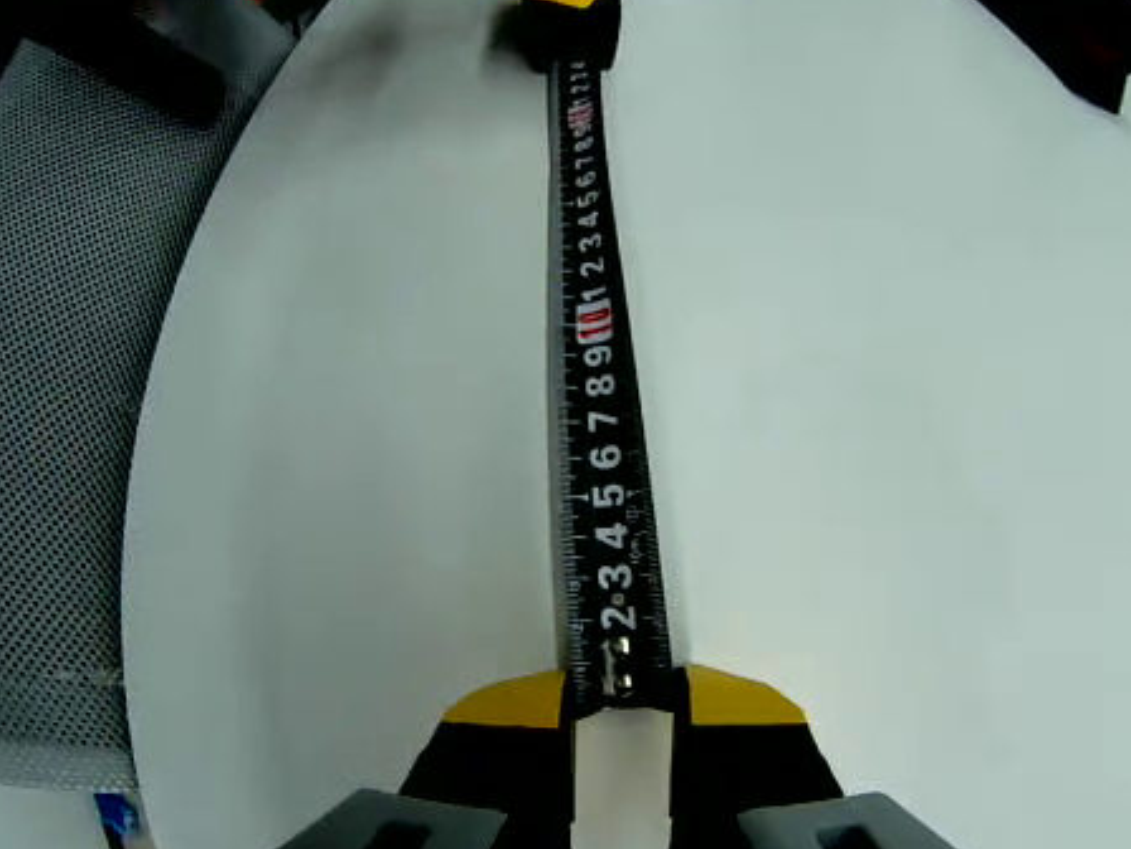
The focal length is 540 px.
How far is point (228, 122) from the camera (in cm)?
22.2
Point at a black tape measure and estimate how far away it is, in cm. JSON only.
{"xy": [614, 620], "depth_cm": 11.3}
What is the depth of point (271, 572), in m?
0.133
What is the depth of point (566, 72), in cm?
20.2
